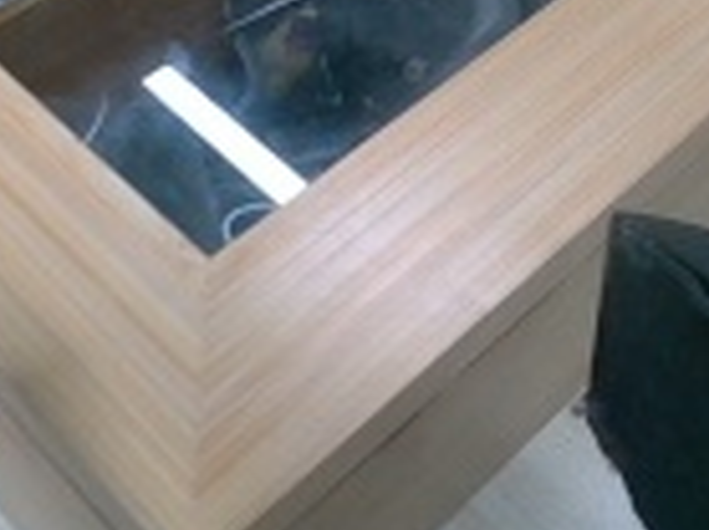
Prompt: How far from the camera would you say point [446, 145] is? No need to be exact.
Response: approximately 13 centimeters

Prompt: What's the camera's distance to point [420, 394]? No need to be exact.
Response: approximately 11 centimeters

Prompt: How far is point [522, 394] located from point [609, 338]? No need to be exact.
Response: approximately 7 centimeters

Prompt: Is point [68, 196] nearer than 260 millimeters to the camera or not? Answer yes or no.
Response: yes

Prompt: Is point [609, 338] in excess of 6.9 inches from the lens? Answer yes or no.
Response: no

